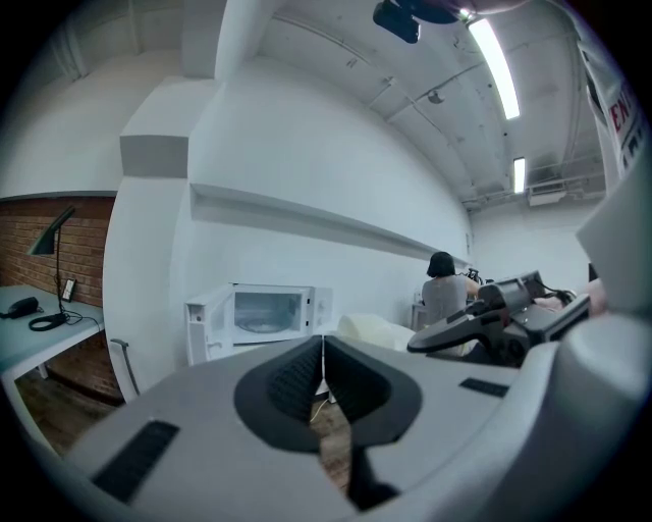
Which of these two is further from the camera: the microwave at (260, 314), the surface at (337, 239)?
It would be the surface at (337, 239).
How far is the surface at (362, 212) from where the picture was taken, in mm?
Roughly 1120 mm.
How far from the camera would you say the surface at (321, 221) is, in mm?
The surface at (321, 221) sits about 1121 mm away.
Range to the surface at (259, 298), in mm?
The depth is 796 mm.
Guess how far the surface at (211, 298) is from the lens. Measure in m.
Its depth is about 0.23 m.
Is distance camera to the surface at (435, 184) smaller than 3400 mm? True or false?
True.
